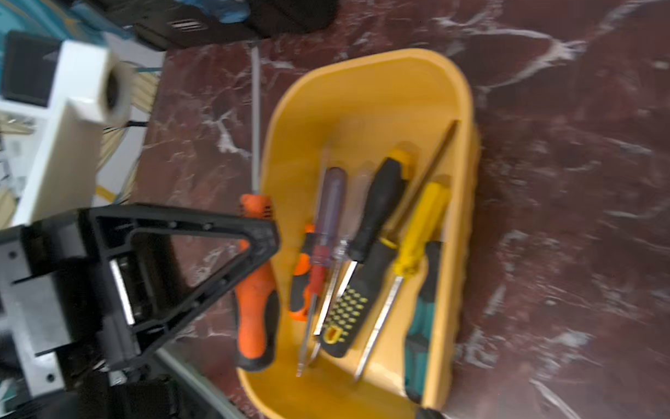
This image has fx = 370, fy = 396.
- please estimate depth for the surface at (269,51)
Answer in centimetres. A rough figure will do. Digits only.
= 43
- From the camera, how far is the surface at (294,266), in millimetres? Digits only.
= 331
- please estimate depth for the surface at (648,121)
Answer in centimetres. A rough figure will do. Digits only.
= 22
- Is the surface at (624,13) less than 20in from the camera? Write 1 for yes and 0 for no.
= 1
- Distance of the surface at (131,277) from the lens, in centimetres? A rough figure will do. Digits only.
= 15
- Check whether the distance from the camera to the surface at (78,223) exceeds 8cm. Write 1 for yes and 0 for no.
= 1
